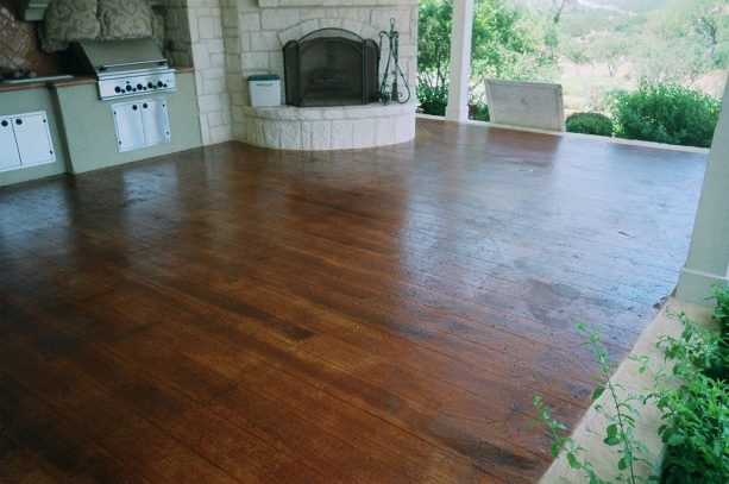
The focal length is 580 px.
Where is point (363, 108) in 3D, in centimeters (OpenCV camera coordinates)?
(-1, -145, 628)

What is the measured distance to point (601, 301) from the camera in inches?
116

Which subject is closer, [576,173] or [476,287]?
[476,287]

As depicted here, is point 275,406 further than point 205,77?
No

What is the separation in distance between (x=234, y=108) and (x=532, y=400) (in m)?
5.37

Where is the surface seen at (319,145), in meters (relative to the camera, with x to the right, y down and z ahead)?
(-0.49, -1.05, 6.28)

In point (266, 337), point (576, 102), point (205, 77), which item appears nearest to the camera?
point (266, 337)

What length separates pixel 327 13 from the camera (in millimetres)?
6336

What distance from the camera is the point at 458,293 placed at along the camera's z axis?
9.98ft

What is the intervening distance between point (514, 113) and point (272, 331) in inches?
214

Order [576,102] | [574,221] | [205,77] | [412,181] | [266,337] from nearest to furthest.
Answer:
[266,337]
[574,221]
[412,181]
[205,77]
[576,102]

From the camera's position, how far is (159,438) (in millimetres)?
2012

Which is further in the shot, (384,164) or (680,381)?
(384,164)

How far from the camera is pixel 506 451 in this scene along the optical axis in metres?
1.95

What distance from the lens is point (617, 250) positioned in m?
3.59

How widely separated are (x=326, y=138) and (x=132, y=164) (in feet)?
6.56

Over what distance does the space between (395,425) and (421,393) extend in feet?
0.71

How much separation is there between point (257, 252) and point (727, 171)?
2567 mm

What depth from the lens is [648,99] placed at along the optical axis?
6.87 metres

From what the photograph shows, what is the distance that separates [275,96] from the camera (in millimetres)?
6266

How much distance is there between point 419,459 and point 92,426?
3.84 feet

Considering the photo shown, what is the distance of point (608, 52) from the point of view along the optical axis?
33.0 feet

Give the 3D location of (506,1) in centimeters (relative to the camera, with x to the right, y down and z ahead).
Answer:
(224, -380, 912)
